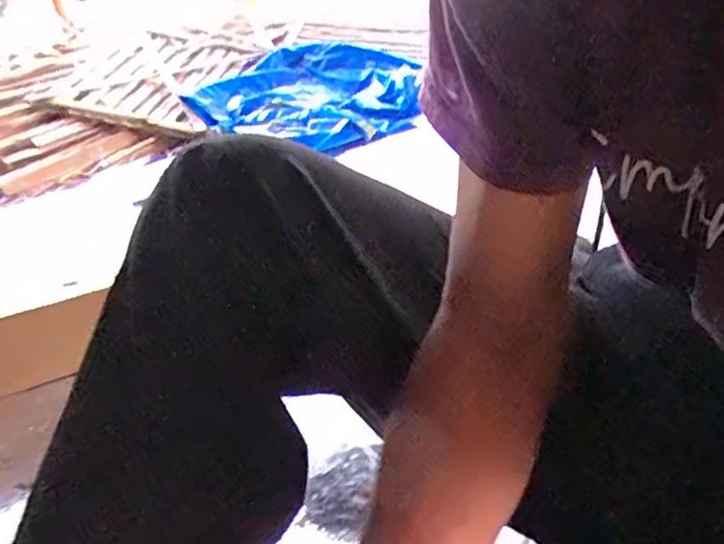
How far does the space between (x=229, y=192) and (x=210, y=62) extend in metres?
1.407

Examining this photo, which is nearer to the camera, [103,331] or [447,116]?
[447,116]

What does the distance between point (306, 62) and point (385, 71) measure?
0.222 m

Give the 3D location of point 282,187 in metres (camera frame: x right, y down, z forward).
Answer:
(-0.053, -0.057, 0.408)

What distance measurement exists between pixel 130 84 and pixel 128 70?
2.64 inches

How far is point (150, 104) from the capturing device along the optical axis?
1483 millimetres

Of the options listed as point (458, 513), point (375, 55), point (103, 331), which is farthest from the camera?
point (375, 55)

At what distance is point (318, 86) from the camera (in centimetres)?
148.3

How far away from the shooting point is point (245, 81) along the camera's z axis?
1.512 metres

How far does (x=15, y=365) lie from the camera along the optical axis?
678 mm

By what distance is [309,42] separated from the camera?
1.618 metres

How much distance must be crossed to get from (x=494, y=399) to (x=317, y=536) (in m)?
0.279

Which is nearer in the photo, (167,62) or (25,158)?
(25,158)

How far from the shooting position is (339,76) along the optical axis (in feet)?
4.886

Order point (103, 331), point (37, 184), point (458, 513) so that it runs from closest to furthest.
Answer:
point (458, 513) < point (103, 331) < point (37, 184)

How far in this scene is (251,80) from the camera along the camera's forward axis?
4.976ft

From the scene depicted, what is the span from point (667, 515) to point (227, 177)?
0.352 meters

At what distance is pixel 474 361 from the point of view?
1.015 ft

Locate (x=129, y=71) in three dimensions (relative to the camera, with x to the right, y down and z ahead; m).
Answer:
(-0.601, -0.518, 1.570)

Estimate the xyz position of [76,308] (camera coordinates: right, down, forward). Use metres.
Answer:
(-0.327, 0.042, 0.696)

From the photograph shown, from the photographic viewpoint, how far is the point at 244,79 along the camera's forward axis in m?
1.518

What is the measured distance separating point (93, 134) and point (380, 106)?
68.2cm

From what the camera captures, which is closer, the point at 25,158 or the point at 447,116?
the point at 447,116
